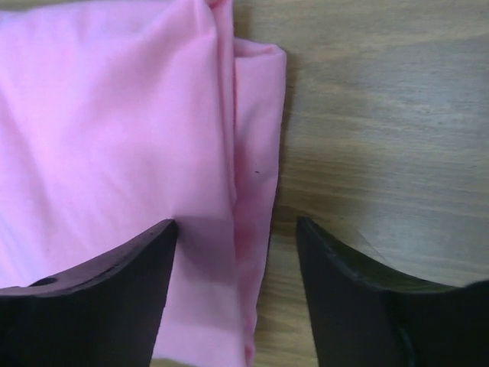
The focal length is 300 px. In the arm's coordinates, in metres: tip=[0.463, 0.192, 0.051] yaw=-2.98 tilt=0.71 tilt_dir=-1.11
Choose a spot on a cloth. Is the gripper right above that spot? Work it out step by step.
Cloth: at (140, 114)
Spot straight below the gripper: (235, 224)
Offset right in the image ≈ -0.043 m
Offset up in the image ≈ 0.054 m
Image right, in the arm's axes = (cos(yaw), sin(yaw)) = (cos(-2.98), sin(-2.98)) = (-0.987, -0.161)
Image up, in the arm's axes = (-sin(yaw), cos(yaw)) = (0.161, -0.987)
Move = offset right × image right + offset up × image up = -0.043 × (-0.987, -0.161) + 0.054 × (0.161, -0.987) = (0.051, -0.046) m
Target = tip + move = (0.463, 0.192) + (0.051, -0.046) = (0.514, 0.146) m
Distance to move = √(0.051² + (-0.046)²) = 0.069 m
Lined up (within 0.02 m)? 0.069 ≥ 0.02, so no
